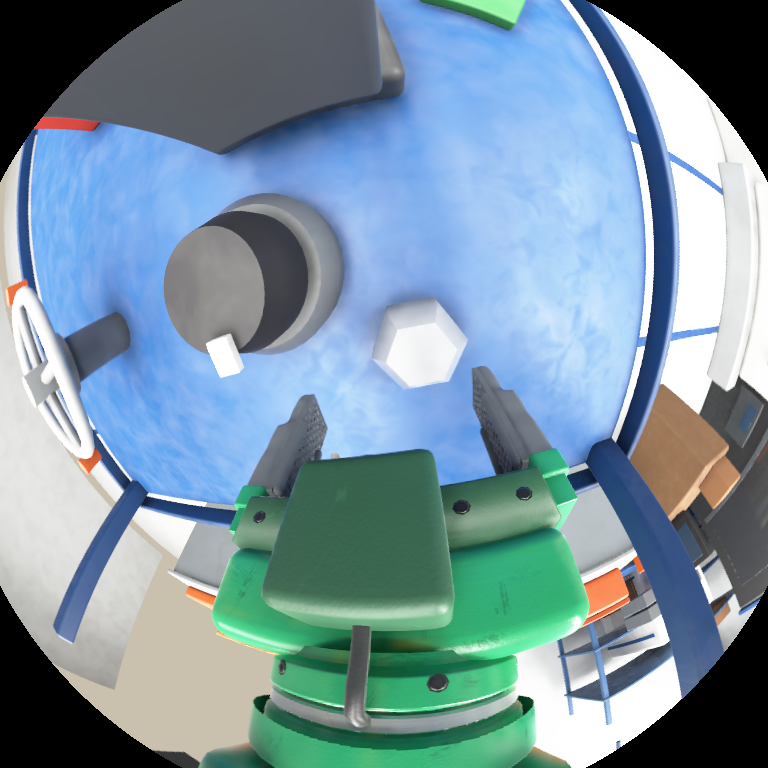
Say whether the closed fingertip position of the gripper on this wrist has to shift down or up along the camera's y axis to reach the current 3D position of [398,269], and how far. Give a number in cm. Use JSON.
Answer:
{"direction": "up", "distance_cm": 9.8}

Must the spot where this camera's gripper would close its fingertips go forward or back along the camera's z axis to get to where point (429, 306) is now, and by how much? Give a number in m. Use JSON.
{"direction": "forward", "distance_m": 0.020}

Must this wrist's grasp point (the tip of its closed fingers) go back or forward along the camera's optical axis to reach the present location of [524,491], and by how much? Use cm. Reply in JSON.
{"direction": "back", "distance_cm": 9.8}

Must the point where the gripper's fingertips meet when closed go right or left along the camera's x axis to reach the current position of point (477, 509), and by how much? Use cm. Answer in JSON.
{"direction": "right", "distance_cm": 1.8}

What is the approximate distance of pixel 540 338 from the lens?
0.686 feet

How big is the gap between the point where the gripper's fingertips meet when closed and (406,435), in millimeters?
119

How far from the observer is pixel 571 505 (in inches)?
2.44

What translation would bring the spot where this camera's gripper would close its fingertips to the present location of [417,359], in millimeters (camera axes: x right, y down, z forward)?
(17, -27, 28)

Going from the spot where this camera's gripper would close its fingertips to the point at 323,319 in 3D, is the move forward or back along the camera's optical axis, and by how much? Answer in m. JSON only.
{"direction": "forward", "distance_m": 0.027}

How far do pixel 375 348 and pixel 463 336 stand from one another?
0.067 metres

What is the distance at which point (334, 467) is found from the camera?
54mm

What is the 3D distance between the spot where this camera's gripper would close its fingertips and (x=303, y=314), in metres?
0.087

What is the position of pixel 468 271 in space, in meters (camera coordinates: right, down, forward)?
(0.066, -0.088, 0.185)

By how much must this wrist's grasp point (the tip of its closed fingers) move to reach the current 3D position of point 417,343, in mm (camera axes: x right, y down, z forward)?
(17, -38, 22)

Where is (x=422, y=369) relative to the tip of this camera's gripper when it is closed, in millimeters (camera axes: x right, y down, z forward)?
(21, -21, 31)

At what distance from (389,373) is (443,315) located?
0.200ft

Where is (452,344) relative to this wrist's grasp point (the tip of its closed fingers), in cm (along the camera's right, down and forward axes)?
(4.2, -3.8, 2.1)

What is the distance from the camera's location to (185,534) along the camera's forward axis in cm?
257.7

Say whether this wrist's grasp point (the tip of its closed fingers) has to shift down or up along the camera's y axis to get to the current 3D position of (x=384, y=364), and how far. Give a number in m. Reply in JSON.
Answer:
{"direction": "up", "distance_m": 0.024}

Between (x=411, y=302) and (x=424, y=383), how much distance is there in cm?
6.3
